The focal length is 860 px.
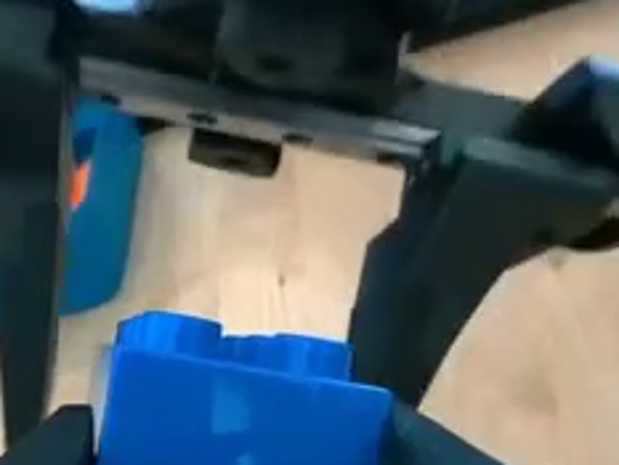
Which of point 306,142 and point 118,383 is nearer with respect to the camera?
point 118,383

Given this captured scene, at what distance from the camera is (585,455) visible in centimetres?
33.3

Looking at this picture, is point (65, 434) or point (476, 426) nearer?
point (65, 434)

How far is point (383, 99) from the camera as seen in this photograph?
177 millimetres

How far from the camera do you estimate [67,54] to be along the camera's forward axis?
16.7cm

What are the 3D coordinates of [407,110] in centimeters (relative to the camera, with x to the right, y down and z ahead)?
(1.9, -2.4, 18.3)

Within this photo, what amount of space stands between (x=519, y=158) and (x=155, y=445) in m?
0.099

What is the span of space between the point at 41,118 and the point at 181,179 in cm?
39.4

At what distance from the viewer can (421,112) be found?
0.602 feet

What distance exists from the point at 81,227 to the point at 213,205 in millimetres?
98

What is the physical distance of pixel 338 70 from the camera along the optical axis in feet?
0.553

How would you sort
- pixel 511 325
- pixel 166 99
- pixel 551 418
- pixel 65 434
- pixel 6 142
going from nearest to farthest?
pixel 65 434 → pixel 6 142 → pixel 166 99 → pixel 551 418 → pixel 511 325

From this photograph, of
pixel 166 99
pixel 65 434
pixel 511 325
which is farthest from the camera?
pixel 511 325

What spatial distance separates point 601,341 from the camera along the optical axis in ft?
1.222

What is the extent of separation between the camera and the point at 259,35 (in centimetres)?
16.4

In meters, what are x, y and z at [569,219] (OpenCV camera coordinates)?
(0.047, -0.002, 0.170)

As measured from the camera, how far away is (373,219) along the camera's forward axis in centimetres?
47.1

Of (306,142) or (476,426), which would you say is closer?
(306,142)

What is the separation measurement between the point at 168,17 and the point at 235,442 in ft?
0.327

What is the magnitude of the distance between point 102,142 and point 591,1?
31.1 centimetres

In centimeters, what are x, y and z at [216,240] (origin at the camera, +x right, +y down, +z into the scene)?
(-5.4, 0.5, 49.1)

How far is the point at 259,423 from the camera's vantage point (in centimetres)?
9.8

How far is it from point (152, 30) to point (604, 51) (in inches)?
16.25
